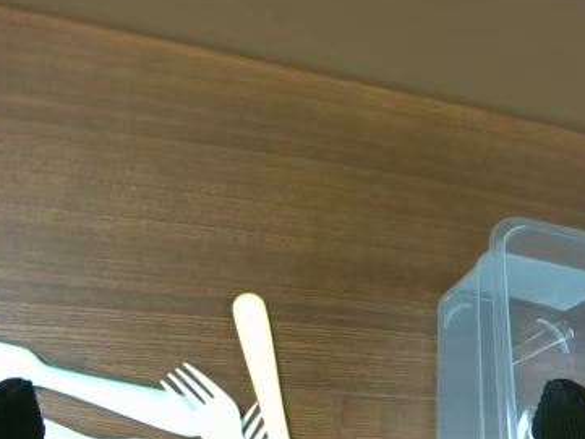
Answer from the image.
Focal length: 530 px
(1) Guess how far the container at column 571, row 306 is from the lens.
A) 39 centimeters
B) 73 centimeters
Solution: A) 39 centimeters
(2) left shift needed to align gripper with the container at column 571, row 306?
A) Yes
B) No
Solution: B) No
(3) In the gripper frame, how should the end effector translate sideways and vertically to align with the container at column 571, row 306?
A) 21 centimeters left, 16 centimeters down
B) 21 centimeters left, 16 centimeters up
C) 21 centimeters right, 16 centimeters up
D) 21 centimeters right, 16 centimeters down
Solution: D) 21 centimeters right, 16 centimeters down
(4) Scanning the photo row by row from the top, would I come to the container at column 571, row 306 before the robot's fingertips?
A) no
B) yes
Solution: B) yes
